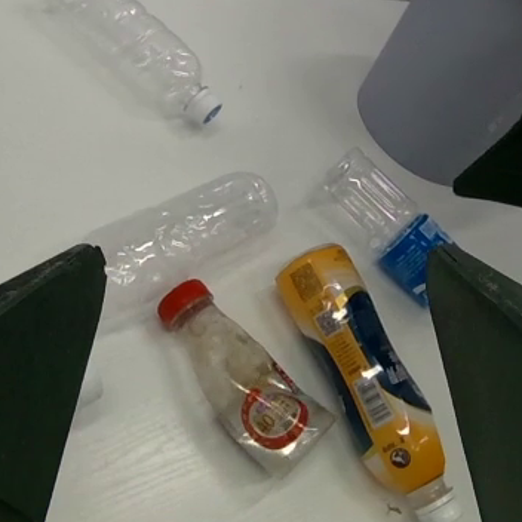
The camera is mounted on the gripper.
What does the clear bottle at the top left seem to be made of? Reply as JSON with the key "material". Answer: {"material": "plastic"}
how far from the red-capped bottle near (239, 375) are the gripper tips right now Answer: ~281mm
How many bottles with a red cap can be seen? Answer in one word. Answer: One
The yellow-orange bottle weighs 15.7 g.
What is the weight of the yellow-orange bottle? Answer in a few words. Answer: 15.7 g
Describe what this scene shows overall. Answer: Several bottles lie scattered on a white surface, some of them clear and one with a bright yellow-orange and dark blue wrapper. Part of a grey object shows in the upper right corner. Dark gripper fingers reach in from the left and right edges.
